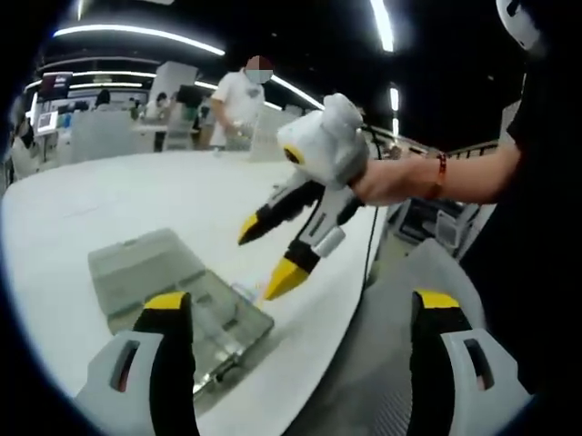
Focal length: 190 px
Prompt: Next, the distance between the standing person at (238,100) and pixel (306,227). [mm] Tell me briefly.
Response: The standing person at (238,100) and pixel (306,227) are 1440 mm apart.

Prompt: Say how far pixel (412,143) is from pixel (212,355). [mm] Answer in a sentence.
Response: Measured in 3D, the distance from pixel (412,143) to pixel (212,355) is 5942 mm.

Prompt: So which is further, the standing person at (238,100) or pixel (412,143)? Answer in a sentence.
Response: Of the pair the standing person at (238,100) and pixel (412,143), the one farther out is pixel (412,143).

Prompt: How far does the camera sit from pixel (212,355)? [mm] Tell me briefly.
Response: Along the camera's viewing axis, pixel (212,355) is 158 mm out.

